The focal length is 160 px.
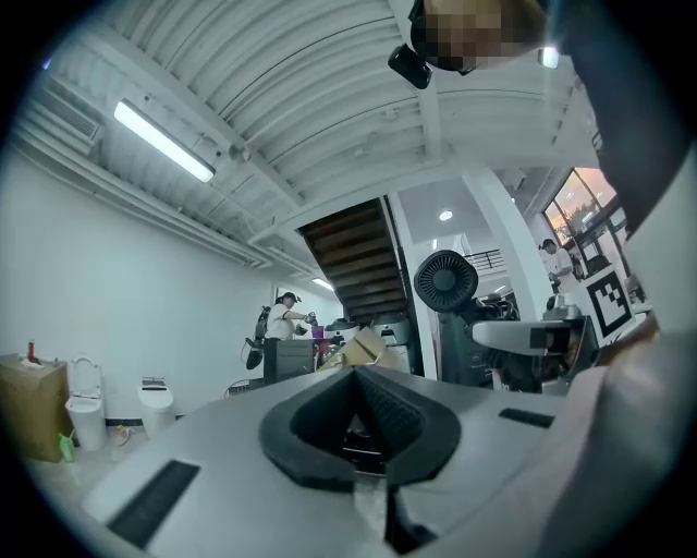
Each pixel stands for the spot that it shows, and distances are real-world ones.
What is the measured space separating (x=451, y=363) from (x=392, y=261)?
1671mm

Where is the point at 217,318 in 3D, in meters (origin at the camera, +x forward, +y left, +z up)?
(2.072, 2.056, -0.594)

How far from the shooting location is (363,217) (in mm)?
2166

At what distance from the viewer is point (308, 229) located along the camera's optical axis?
2.408 m

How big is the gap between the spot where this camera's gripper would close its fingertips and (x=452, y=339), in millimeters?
1432

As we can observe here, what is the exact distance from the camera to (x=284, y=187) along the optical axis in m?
1.666

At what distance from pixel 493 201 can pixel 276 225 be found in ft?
8.060

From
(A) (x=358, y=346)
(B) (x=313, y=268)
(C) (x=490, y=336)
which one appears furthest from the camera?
(B) (x=313, y=268)

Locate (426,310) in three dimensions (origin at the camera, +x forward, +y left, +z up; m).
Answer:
(1.275, -0.615, -0.248)

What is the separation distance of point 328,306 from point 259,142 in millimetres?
4688

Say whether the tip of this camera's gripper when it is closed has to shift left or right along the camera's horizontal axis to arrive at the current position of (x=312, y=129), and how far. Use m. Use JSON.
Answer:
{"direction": "left", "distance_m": 0.379}

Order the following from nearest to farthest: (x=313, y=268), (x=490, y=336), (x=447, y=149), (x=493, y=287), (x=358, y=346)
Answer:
(x=490, y=336) < (x=358, y=346) < (x=447, y=149) < (x=313, y=268) < (x=493, y=287)

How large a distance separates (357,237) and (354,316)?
6.041ft

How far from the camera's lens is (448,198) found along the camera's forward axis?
455.3 cm

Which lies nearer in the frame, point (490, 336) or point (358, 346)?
point (490, 336)

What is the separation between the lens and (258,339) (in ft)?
6.192

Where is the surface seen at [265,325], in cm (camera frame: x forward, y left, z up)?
(192.0, 110.4, -57.9)

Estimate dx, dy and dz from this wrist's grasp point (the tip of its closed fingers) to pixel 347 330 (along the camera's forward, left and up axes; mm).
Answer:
(2134, 60, -659)

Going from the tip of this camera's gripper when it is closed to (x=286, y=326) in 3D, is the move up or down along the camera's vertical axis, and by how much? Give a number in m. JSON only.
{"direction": "down", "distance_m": 0.539}

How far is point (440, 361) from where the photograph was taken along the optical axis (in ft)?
4.655

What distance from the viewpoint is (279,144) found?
1.280 metres

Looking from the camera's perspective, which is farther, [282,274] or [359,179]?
[282,274]

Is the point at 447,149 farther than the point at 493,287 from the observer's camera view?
No

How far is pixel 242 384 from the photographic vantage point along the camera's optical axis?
2068 millimetres

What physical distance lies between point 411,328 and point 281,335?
5.679 ft

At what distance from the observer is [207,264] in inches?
81.98

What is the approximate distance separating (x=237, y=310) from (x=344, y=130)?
9.697ft
